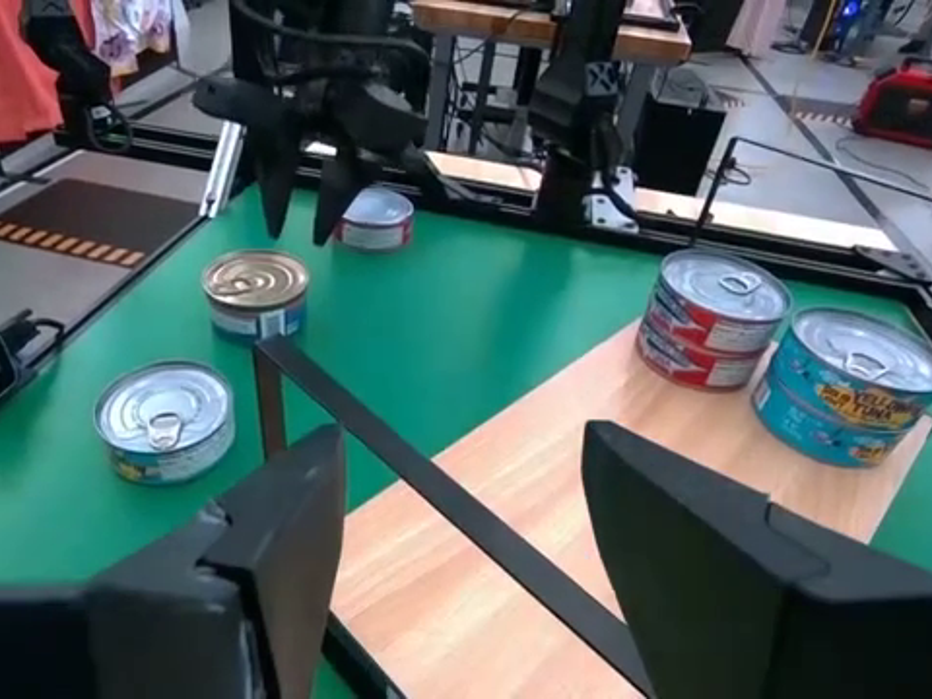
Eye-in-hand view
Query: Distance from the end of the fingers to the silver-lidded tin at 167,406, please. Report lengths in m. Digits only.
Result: 0.347
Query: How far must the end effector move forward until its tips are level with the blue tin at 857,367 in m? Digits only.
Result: 0.242
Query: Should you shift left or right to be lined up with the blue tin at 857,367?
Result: right
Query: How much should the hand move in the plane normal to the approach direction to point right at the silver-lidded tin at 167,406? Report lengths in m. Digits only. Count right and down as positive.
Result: [-0.159, 0.125]
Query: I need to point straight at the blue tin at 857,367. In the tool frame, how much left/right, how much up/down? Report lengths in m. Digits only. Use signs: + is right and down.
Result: [0.257, 0.080]
